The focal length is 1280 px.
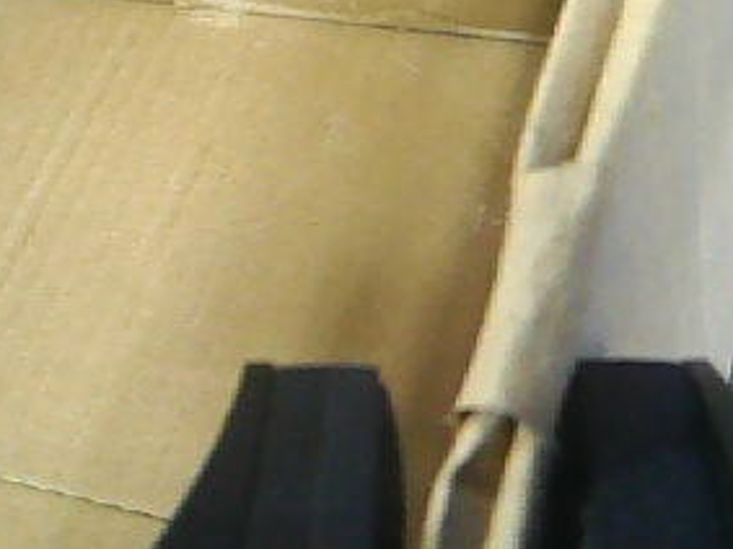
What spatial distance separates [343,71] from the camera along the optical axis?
36.0cm

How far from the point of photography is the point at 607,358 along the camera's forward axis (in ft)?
0.37

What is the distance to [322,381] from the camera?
0.362 feet

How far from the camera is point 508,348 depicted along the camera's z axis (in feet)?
0.34

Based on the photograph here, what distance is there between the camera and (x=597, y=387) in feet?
0.35

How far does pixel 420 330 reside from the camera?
33.3 cm

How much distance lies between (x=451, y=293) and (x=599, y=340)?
220 millimetres

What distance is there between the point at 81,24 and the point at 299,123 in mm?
88

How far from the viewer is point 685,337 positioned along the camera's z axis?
0.18 meters

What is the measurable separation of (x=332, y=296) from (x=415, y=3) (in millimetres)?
87

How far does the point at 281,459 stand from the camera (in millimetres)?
101

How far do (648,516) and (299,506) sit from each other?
2.5 cm

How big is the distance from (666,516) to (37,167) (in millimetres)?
305

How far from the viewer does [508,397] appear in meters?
0.10

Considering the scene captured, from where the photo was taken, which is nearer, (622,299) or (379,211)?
(622,299)

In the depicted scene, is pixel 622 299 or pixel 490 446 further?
pixel 622 299

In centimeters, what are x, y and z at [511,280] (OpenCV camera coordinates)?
(1.2, 0.1, 10.4)

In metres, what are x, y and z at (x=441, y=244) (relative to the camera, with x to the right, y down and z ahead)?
(0.020, -0.008, 0.340)

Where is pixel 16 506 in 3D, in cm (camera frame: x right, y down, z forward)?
(-8.4, 5.5, 33.1)

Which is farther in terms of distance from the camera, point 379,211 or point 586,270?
point 379,211

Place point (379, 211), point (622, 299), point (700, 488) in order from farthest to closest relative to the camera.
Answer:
point (379, 211) > point (622, 299) > point (700, 488)

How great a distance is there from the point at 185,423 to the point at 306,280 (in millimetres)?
45

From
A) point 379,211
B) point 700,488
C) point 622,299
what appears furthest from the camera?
point 379,211
